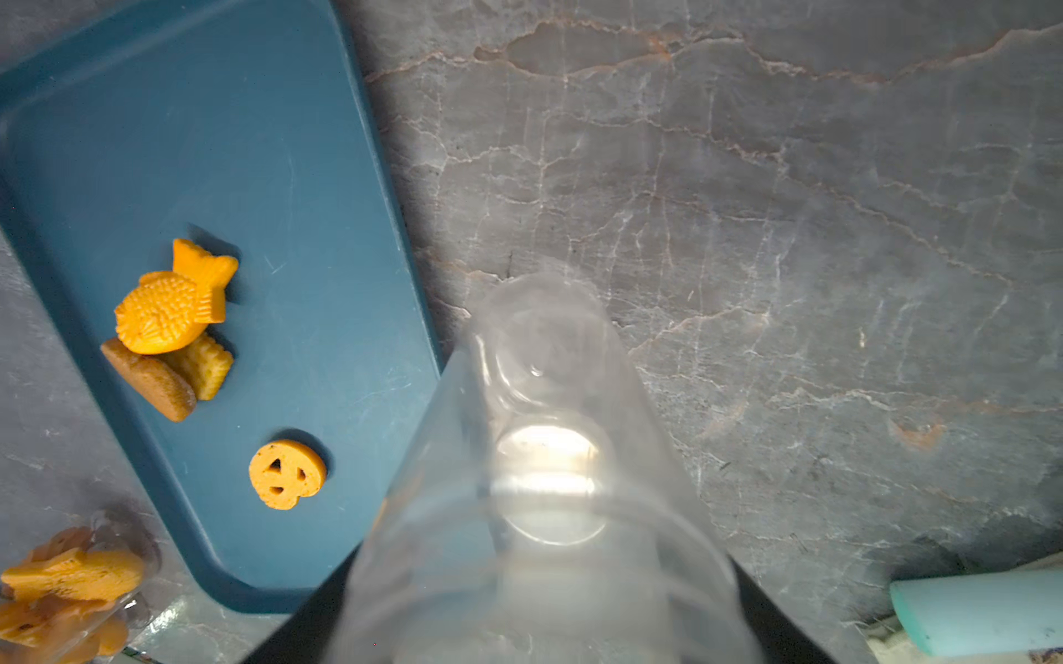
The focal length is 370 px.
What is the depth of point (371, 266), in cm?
17.6
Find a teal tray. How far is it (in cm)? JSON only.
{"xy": [190, 120], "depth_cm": 17.3}
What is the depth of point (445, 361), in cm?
18.3
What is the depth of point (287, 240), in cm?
18.1
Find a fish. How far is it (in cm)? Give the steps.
Pixel: (164, 314)
Edges: (134, 352), (221, 256)
Size in pixels = √((221 − 134)² + (352 − 256)²) = 130 px
Actual size ≈ 6.1 cm
Depth = focal length × actual size ÷ size in pixels = 370 × 6.1 ÷ 130 = 17.4 cm
